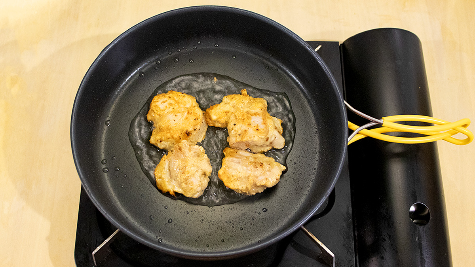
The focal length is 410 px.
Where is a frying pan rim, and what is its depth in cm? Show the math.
Location: (227, 252)
Endpoints: (71, 144), (347, 134)
Span in pixels = √((347 - 71)² + (144 - 134)²) = 276 px
Real span ≈ 23.8 cm
Depth = focal length · real span / span in pixels = 410 · 23.8 / 276 = 35.4 cm
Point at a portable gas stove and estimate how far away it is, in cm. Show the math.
Location: (356, 194)
Endpoints: (77, 265), (434, 146)
Span in pixels = √((434 - 77)² + (265 - 146)²) = 376 px
Real span ≈ 36.4 cm
Depth = focal length · real span / span in pixels = 410 · 36.4 / 376 = 39.7 cm
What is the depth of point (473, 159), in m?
0.469
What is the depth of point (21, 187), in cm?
44.6
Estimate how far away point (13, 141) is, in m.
0.458
